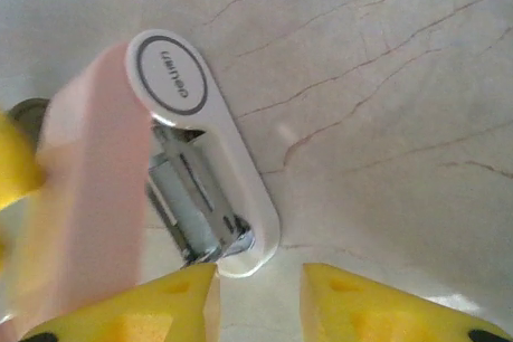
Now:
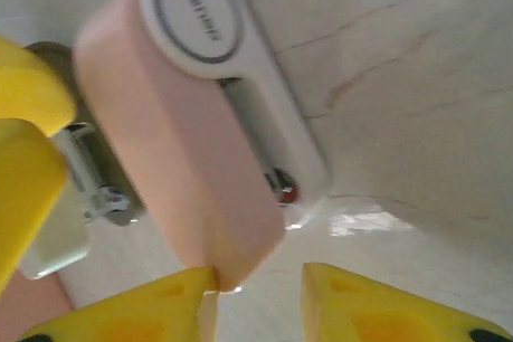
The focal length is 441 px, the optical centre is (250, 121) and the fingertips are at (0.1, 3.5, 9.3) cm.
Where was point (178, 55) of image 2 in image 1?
[152, 104]
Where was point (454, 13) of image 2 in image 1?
[382, 86]
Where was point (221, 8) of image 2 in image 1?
[192, 73]
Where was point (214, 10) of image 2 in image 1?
[184, 74]
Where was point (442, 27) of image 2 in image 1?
[373, 97]
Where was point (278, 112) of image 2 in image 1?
[237, 165]
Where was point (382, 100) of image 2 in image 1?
[326, 158]
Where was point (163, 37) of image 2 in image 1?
[141, 89]
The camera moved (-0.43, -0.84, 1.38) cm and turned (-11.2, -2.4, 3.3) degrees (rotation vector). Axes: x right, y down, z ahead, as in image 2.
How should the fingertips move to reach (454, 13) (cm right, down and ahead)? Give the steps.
In image 1: (382, 86)
Lens distortion: small
Corrected for the turn = (382, 86) rotated by (11.2, 2.4, -3.3) degrees = (403, -13)
Shift in x = 403 − 454 = -51 px
Pixels from centre = 403 − 250 = 153 px
Depth = (focal length × move right − pixels from centre × move ahead) ÷ shift = (441 × (-0.43) − 153 × 1.38) ÷ (-51) = (-189.63 − 211.14) ÷ (-51) = -400.77 ÷ (-51) = 7.9 cm
Right of the camera = (x − centre x) × depth ÷ focal length = (454 − 250) × 7.9 ÷ 441 = 3.7 cm
Down from the camera = (y − centre y) × depth ÷ focal length = (13 − 121) × 7.9 ÷ 441 = -1.9 cm
Offset = (right, down, depth) − fingertips = (3.7, -1.9, 7.9) − (0.1, 3.5, 9.3) = (3.6, -5.4, -1.4) cm
If I closed now, would that point be between the fingertips? no
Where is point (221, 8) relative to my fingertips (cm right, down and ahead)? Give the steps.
In image 1: (192, 73)
Lens distortion: small
Corrected for the turn = (192, 73) rotated by (11.2, 2.4, -3.3) degrees = (203, -14)
Shift in y = -14 − 8 = -22 px
Pixels from centre = -14 − 121 = -135 px
Depth = (focal length × move down − pixels from centre × move ahead) ÷ shift = (441 × (-0.84) − (-135) × 1.38) ÷ (-22) = (-370.44 − (-186.3)) ÷ (-22) = -184.14 ÷ (-22) = 8.4 cm
Right of the camera = (x − centre x) × depth ÷ focal length = (221 − 250) × 8.4 ÷ 441 = -0.6 cm
Down from the camera = (y − centre y) × depth ÷ focal length = (8 − 121) × 8.4 ÷ 441 = -2.2 cm
Offset = (right, down, depth) − fingertips = (-0.6, -2.2, 8.4) − (0.1, 3.5, 9.3) = (-0.7, -5.7, -0.9) cm
If I closed now, would that point be between the fingertips? no
